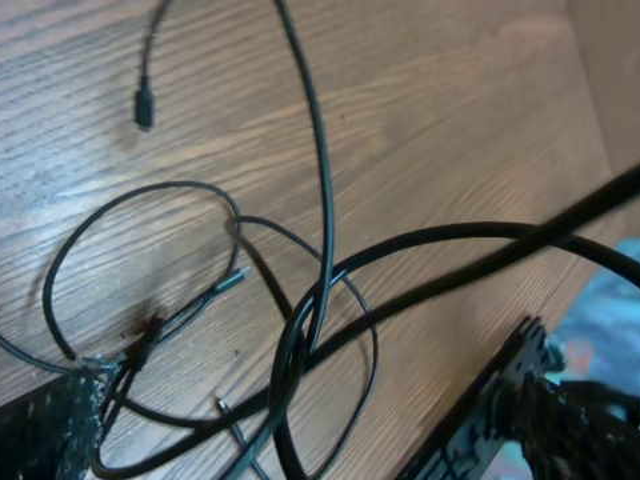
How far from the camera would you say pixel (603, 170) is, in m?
around 0.787m
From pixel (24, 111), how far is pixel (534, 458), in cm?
around 31.4cm
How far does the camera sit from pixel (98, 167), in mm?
around 288mm
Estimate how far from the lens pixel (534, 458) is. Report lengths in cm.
around 8.9cm
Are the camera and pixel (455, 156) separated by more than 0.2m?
yes
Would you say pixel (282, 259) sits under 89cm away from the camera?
yes
